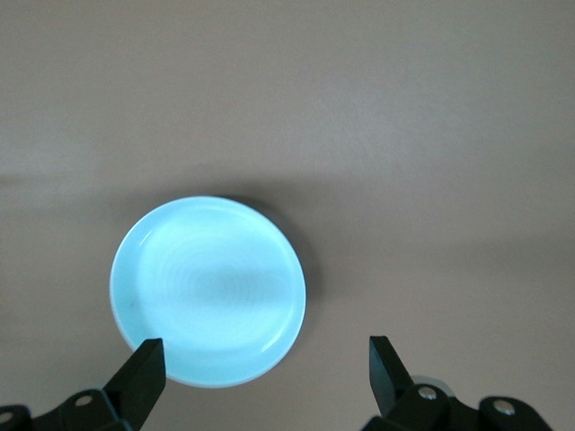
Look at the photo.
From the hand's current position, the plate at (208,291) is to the left.
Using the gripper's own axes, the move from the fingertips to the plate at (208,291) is 67 mm left, 34 mm down and 175 mm forward.
